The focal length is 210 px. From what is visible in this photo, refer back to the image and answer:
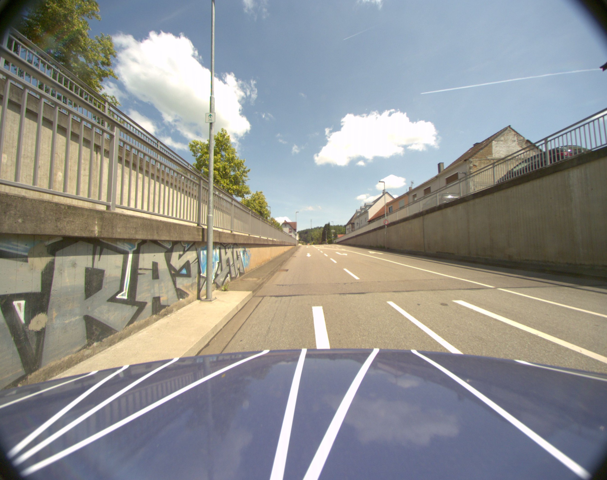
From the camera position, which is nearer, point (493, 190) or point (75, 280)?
point (75, 280)

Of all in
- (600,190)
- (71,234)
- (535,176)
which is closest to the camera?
(71,234)

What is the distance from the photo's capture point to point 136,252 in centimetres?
334

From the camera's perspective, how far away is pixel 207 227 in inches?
195

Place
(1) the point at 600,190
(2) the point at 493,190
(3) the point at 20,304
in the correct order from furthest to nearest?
1. (2) the point at 493,190
2. (1) the point at 600,190
3. (3) the point at 20,304

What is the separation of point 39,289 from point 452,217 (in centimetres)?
1792

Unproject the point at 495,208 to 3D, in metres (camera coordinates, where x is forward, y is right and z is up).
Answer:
(11.17, 10.03, 1.80)

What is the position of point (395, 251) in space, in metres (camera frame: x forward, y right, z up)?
(21.35, 9.09, -0.95)

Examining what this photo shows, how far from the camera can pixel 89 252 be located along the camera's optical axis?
252 cm

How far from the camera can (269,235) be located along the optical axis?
15.8 m

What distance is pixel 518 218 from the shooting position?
394 inches

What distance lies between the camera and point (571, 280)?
711 centimetres

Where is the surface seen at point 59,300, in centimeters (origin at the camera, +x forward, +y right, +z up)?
(230, -264, -62)

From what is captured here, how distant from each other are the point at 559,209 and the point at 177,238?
13.3m

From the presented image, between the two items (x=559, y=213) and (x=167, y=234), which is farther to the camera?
(x=559, y=213)

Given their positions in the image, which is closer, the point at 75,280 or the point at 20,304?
the point at 20,304

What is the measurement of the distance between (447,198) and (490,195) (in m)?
3.71

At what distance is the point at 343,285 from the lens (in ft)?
25.1

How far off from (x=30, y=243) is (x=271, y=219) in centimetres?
5923

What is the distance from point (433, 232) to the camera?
1667 centimetres

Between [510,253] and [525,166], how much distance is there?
161 inches

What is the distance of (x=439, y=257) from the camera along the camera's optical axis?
14.3 metres

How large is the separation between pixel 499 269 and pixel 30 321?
45.8ft
